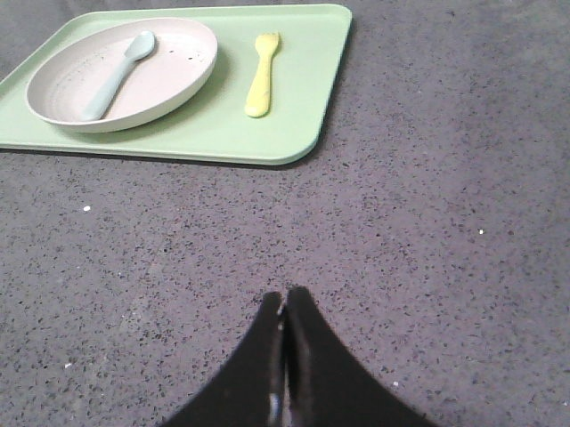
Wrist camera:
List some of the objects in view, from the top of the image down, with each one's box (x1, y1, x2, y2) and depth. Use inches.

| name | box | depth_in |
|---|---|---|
| green tray | [0, 4, 352, 165] | 15.9 |
| white plate | [27, 18, 217, 133] | 19.1 |
| light blue spoon | [81, 31, 155, 121] | 19.8 |
| yellow spoon | [245, 33, 280, 117] | 16.1 |

